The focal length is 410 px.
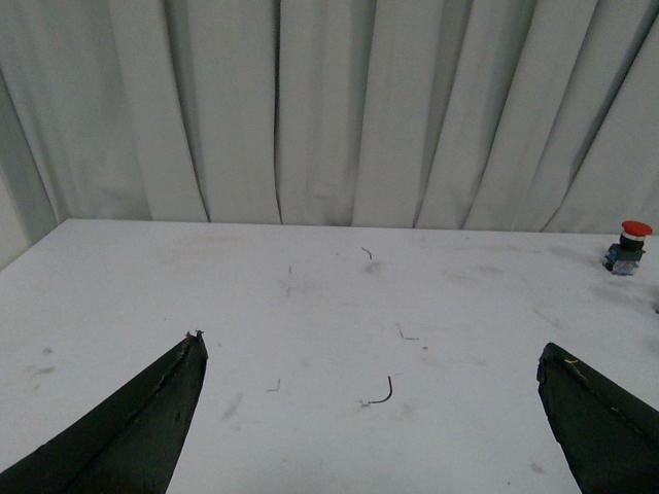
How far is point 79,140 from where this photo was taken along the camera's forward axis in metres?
0.610

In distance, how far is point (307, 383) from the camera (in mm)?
414

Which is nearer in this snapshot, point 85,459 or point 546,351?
point 85,459

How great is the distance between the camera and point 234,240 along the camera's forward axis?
655 mm

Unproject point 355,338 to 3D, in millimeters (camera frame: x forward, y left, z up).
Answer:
(475, -29, -98)

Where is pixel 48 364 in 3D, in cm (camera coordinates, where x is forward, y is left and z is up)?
(42.3, 29.3, -11.7)

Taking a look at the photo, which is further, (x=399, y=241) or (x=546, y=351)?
(x=399, y=241)

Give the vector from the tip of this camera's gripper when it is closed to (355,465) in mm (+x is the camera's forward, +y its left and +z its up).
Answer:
(240, -12, -157)

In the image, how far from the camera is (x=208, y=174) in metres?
0.639

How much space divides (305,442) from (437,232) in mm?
453

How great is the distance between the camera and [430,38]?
0.521 metres

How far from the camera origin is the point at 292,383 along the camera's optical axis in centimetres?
41.3

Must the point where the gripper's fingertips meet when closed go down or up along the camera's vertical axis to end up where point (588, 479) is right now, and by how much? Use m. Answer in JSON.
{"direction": "down", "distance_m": 0.025}

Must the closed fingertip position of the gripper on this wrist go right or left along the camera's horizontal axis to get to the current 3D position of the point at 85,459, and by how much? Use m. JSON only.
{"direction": "left", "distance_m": 0.046}

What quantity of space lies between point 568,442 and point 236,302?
0.469 meters

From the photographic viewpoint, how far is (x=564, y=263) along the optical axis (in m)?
0.633

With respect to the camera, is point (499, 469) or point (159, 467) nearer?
point (159, 467)

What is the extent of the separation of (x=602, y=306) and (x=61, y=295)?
2.336 feet

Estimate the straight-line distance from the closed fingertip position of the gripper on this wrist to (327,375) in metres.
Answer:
0.339

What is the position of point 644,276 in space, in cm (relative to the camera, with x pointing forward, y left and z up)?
(61.2, -47.2, -3.5)

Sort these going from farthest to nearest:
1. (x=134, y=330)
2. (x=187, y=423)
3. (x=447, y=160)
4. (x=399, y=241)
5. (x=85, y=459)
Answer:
(x=399, y=241)
(x=447, y=160)
(x=134, y=330)
(x=187, y=423)
(x=85, y=459)

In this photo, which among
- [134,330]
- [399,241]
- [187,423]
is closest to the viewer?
[187,423]

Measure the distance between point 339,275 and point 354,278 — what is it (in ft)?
0.075

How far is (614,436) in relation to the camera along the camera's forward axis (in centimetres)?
7.6

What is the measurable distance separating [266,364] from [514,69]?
0.508m

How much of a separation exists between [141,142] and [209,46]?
177 millimetres

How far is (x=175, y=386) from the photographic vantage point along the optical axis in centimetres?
8.3
